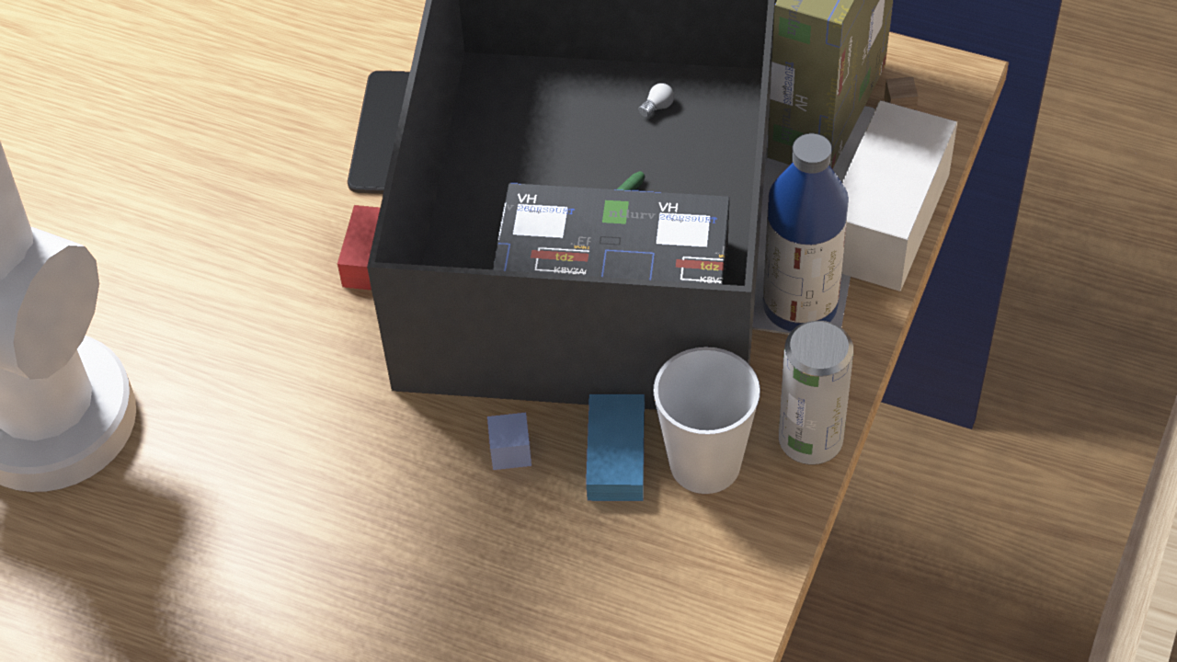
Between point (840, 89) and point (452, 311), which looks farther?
point (840, 89)

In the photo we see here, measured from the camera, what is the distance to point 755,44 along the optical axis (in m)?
1.922

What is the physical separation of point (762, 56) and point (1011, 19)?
1.364ft

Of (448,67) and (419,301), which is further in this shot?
(448,67)

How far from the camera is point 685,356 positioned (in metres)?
1.627

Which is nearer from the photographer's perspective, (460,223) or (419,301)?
(419,301)

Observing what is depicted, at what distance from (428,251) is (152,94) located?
13.37 inches

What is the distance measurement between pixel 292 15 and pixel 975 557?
1.219 m

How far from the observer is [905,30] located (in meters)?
2.292

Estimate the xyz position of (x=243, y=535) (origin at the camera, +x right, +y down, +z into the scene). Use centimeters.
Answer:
(-27.9, 16.5, 166.5)

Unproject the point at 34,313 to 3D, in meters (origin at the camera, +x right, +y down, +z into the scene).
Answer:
(-0.415, -0.013, 1.543)

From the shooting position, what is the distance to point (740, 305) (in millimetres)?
1595

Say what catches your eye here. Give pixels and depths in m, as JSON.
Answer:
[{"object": "bottle", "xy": [805, 237], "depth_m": 1.658}, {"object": "can", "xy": [815, 392], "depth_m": 1.597}]

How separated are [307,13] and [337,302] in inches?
14.22

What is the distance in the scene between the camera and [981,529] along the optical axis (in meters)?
2.734

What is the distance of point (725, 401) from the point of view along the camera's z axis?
1.663 metres

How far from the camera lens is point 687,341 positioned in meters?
1.640

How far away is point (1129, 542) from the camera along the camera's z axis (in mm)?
2343
